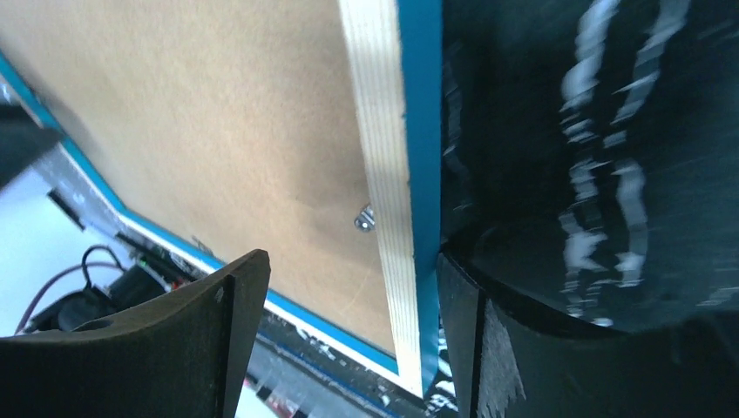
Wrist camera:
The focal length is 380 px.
Q1. Is the surface at (x=290, y=256) farther from the camera than the surface at (x=54, y=265)? Reply YES or NO.
A1. NO.

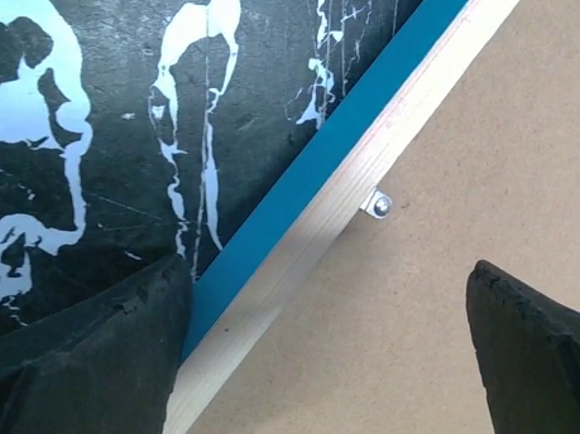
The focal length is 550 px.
Q2. Is the surface at (x=17, y=100) farther from the camera than the surface at (x=252, y=351)? Reply YES or NO.
A2. NO.

